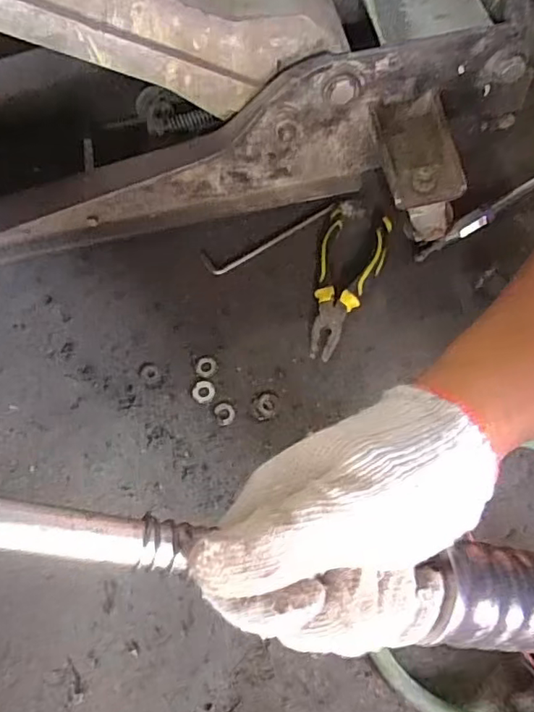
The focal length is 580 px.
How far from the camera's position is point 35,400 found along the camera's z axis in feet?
2.084

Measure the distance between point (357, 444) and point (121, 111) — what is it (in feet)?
2.290

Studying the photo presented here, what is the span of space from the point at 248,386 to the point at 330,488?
1.375 feet

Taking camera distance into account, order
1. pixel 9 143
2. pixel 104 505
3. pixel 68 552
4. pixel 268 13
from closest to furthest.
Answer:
pixel 68 552
pixel 268 13
pixel 104 505
pixel 9 143

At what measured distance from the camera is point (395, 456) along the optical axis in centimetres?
21.2

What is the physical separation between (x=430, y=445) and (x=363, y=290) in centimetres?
45.1

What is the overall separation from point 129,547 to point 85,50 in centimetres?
48.8

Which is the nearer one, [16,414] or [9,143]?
[16,414]

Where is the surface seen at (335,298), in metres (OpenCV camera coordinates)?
(0.076, -0.064, 0.641)

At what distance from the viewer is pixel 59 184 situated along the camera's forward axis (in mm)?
619

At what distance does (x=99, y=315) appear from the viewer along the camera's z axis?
67.2 cm

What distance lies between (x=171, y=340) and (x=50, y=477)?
188 millimetres

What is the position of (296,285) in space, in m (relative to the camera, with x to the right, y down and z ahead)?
(0.034, -0.082, 0.669)

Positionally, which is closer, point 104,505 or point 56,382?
point 104,505

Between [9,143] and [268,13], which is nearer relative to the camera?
[268,13]

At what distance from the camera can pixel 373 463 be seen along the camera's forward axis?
21.0cm

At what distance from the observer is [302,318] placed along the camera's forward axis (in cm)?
65.0

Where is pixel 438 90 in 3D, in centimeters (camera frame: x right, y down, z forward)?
(18.1, -28.1, 59.9)

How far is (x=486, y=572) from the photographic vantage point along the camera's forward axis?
25.7cm

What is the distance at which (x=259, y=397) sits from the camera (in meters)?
0.614

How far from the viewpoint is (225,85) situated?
1.884ft

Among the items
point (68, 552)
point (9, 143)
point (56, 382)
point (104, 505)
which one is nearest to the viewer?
point (68, 552)

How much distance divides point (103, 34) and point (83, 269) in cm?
26.8
